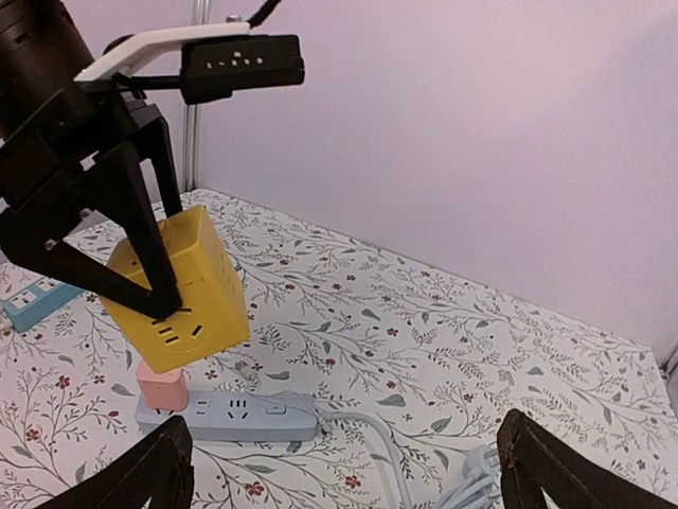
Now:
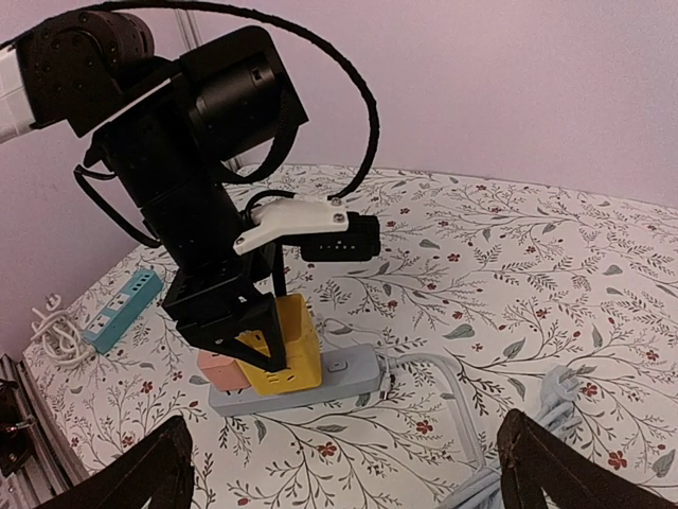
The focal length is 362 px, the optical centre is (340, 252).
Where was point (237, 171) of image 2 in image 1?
[192, 191]
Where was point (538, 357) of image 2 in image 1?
[462, 435]
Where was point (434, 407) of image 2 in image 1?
[363, 465]
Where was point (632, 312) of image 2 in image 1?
[549, 409]
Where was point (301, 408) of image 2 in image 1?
[230, 443]
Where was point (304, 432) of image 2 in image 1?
[231, 467]
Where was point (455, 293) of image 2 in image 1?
[390, 364]
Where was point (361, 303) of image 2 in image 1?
[300, 354]
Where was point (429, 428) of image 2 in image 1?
[357, 484]
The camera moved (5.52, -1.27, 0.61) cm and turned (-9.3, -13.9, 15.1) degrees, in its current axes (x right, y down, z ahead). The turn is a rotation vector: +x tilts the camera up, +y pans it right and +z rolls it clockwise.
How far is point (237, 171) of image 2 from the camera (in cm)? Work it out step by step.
In image 1: (192, 191)
Lens distortion: too large to triangulate
Depth by eye ≈ 91.6 cm
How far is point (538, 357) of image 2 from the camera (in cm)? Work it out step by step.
In image 1: (462, 435)
Lens distortion: too large to triangulate
Depth by eye ≈ 31.3 cm
